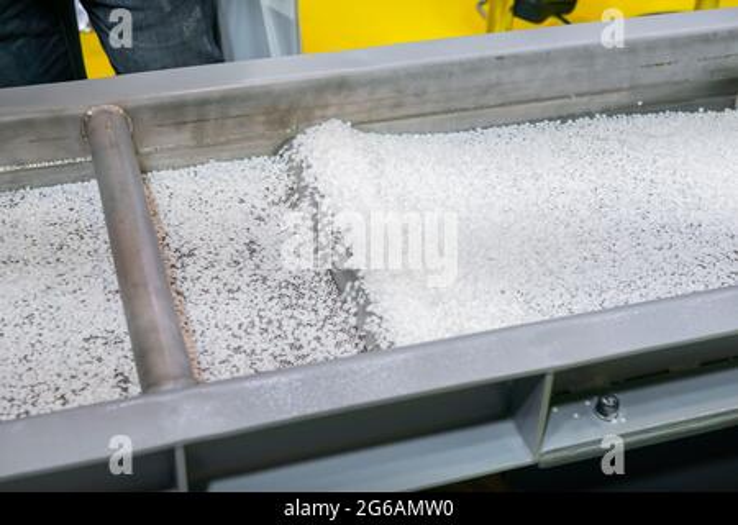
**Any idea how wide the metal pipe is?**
6 centimetres.

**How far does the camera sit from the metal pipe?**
161 centimetres.

